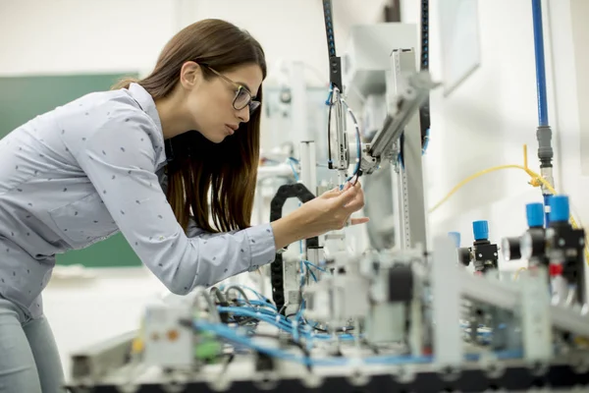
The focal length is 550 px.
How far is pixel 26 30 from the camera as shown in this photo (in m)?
3.54

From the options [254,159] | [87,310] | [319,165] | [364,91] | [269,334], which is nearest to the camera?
[269,334]

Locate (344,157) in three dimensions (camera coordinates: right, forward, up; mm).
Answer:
(117, 1296, 91)

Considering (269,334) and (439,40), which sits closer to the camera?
(269,334)

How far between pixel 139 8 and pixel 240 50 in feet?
8.72

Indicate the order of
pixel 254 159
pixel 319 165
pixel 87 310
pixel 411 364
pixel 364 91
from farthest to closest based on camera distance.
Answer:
pixel 87 310 → pixel 364 91 → pixel 319 165 → pixel 254 159 → pixel 411 364

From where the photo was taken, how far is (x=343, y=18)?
12.1ft

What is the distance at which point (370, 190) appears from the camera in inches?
117

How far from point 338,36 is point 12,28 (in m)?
2.11

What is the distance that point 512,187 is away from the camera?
6.13 ft

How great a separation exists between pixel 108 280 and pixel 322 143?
1564 millimetres

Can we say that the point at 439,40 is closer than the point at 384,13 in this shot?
Yes

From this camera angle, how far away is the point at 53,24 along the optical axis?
11.7 feet

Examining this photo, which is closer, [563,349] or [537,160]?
[563,349]

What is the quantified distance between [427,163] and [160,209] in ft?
7.28

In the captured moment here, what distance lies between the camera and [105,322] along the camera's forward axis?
330cm

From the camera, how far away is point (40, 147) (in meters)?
1.08

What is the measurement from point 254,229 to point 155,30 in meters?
2.91

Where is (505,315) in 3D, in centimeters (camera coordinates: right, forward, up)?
(27, 70, -15)

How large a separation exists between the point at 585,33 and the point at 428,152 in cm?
157

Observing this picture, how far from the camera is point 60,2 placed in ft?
11.7

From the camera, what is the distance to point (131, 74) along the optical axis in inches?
138

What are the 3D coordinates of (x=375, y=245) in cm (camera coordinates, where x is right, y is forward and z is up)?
(45, 304, -27)
